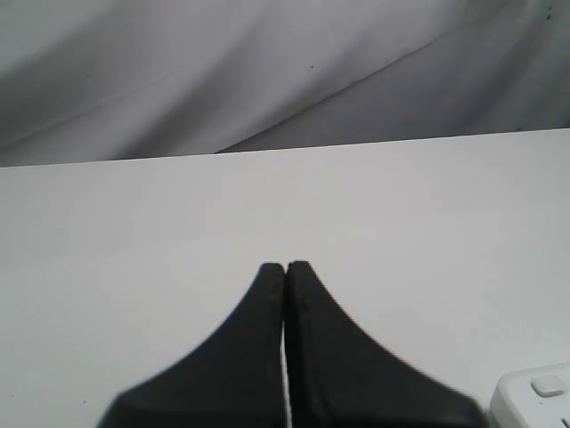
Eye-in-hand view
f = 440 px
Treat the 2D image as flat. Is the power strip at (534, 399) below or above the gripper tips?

below

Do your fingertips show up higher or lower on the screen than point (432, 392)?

higher

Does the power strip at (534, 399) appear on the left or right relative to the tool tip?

right

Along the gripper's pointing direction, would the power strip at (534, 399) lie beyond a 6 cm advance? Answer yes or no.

yes

